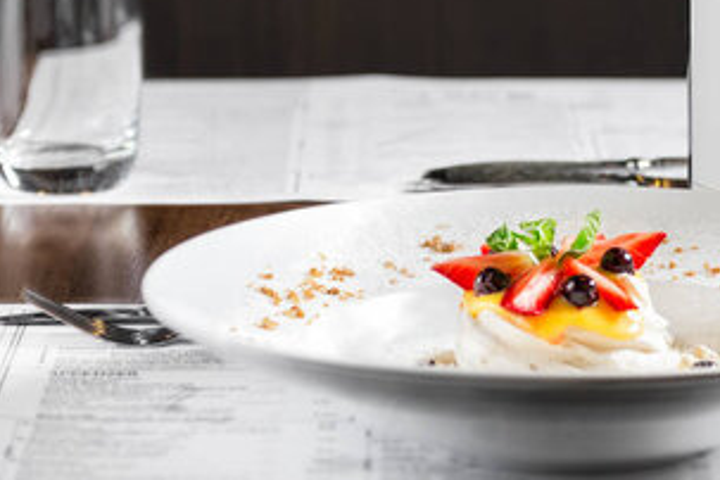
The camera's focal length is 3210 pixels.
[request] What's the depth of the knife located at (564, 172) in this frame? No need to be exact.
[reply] The knife located at (564, 172) has a depth from the camera of 141 centimetres.
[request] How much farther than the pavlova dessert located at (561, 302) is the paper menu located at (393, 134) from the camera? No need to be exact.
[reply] Behind the pavlova dessert located at (561, 302), at a greater camera distance, sits the paper menu located at (393, 134), by 41 centimetres.
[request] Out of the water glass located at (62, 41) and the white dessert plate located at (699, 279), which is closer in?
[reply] Of the water glass located at (62, 41) and the white dessert plate located at (699, 279), the one in front from the camera's view is the white dessert plate.
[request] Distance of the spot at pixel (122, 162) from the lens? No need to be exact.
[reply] The distance from the camera to the spot at pixel (122, 162) is 141 centimetres.
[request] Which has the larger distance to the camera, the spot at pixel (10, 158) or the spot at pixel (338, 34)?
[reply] Between the spot at pixel (10, 158) and the spot at pixel (338, 34), the one lying at greater depth is the spot at pixel (338, 34).
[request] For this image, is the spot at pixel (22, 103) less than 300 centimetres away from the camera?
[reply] Yes
